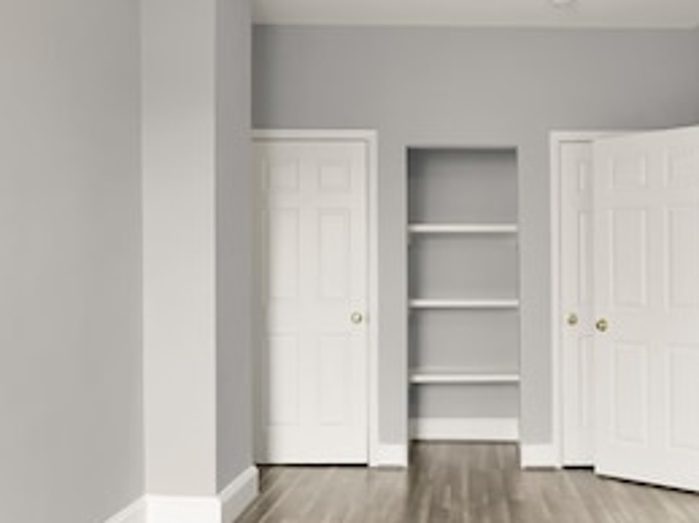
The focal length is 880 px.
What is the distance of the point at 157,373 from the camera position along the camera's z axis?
421cm

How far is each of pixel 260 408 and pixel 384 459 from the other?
2.86 ft

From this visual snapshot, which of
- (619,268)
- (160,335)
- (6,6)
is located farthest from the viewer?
(619,268)

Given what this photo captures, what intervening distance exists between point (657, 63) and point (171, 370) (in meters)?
3.52

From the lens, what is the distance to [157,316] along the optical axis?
166 inches

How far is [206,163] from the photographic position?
4.22 meters

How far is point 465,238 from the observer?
633 centimetres

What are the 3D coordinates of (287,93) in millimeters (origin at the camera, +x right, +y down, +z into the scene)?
(-362, -1056, 5686)

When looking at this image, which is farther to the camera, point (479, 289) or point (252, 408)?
point (479, 289)

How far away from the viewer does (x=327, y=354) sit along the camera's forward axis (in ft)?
18.6

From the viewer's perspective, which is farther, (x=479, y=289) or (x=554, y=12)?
(x=479, y=289)

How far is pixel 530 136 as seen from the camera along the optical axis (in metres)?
5.51

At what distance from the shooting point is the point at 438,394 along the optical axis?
6.19 meters

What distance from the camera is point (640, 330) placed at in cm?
494

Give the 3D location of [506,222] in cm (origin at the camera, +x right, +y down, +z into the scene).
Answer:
(115, -28, 629)

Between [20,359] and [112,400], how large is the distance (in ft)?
2.54

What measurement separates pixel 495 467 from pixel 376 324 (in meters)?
1.17

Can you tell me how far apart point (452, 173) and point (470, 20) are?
4.02 ft

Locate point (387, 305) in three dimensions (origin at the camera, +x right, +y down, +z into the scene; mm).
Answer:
(258, 285, 5572)

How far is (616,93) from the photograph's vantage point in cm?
548

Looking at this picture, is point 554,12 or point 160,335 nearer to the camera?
point 160,335

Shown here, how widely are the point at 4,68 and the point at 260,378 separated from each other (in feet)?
10.1

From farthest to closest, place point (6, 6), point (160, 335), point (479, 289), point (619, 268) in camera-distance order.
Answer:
1. point (479, 289)
2. point (619, 268)
3. point (160, 335)
4. point (6, 6)
